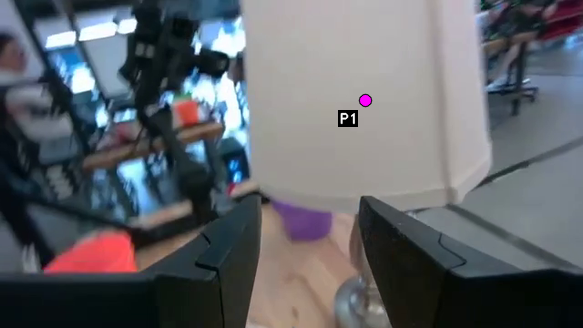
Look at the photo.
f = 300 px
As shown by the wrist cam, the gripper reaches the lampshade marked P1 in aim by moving up.
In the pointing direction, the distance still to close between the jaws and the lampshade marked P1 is 0.114 m.
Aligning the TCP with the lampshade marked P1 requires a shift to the right.
